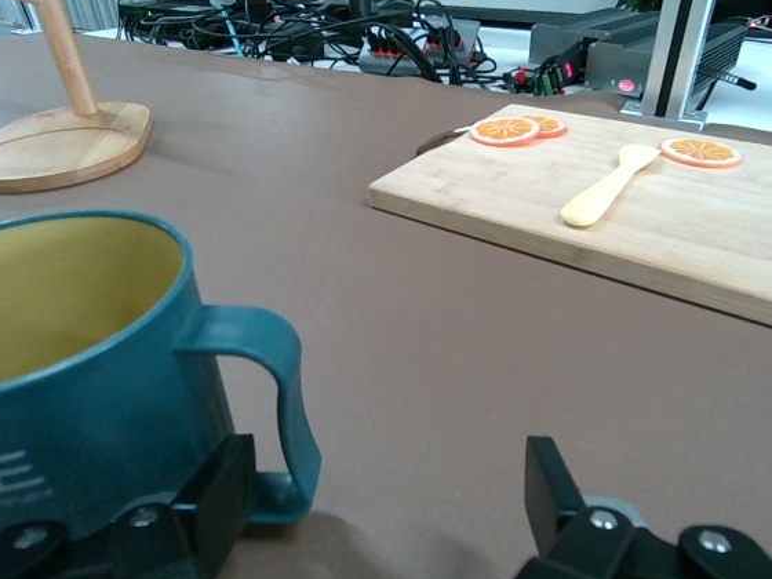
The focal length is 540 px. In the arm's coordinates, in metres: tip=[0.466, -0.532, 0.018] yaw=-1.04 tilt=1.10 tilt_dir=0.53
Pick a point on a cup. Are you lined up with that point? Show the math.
Cup: at (105, 408)
Spot straight below the gripper: (393, 526)
Error right in the image: about -0.060 m
Error up in the image: about -0.023 m, ignoring height (the point only appears above the landing spot because of the viewpoint)
Image right, in the arm's axes = (cos(yaw), sin(yaw)) = (cos(-1.04), sin(-1.04)) = (0.506, -0.862)
Image up, in the arm's axes = (-sin(yaw), cos(yaw)) = (0.862, 0.506)
Move = error right * image right + error up * image up = -0.060 * (0.506, -0.862) + (-0.023) * (0.862, 0.506) = (-0.050, 0.040) m
Target = tip + move = (0.466, -0.532) + (-0.050, 0.040) = (0.416, -0.492) m
Length of the move = sqrt((-0.050)^2 + 0.040^2) = 0.064 m
Lined up (within 0.02 m)? 0.064 >= 0.02, so no
